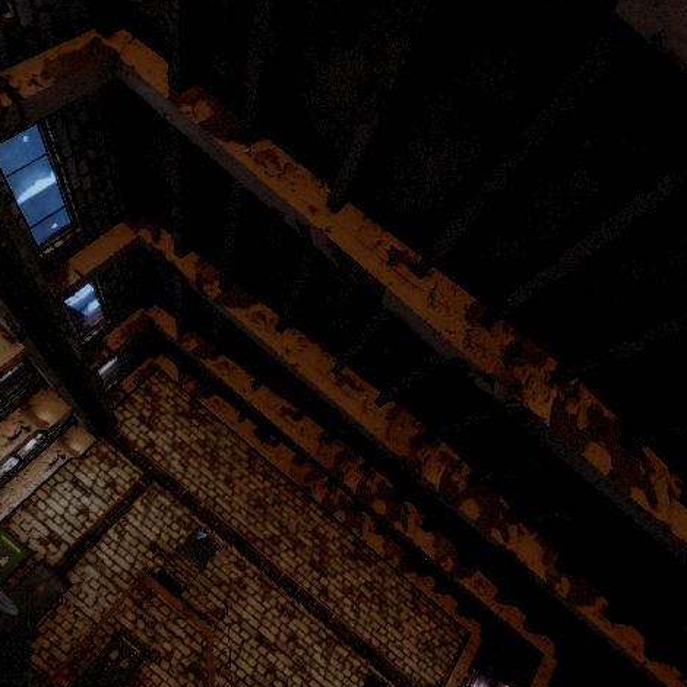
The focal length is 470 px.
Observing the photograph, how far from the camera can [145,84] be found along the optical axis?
7538 millimetres

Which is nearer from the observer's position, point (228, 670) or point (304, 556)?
point (228, 670)

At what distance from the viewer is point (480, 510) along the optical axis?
11190 millimetres

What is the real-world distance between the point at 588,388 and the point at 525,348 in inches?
49.2

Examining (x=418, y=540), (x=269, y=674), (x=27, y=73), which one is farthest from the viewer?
(x=269, y=674)

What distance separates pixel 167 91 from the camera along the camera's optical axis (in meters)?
7.52

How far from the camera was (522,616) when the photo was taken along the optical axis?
15008 millimetres

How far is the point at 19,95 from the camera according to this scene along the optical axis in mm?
6681

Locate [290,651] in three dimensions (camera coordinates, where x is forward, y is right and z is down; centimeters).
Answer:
(1646, -200, 1159)

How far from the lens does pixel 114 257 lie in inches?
437

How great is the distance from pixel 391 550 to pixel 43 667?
42.3 feet

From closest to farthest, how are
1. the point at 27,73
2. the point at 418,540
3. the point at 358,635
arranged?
the point at 27,73
the point at 418,540
the point at 358,635

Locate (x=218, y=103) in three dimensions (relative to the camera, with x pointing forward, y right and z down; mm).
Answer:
(7745, -1982, -3750)

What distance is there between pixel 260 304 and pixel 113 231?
3.82m

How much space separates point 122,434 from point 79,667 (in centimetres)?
797

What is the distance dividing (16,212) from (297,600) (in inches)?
614

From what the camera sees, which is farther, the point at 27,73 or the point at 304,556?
the point at 304,556

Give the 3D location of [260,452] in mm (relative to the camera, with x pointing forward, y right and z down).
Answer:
(18791, -3399, 4535)

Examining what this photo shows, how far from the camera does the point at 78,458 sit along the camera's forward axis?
16.8m

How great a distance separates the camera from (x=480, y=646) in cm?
1821

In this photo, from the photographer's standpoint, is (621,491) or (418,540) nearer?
(621,491)

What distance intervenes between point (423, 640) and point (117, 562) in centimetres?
1237

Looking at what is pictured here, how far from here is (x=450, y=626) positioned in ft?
61.2
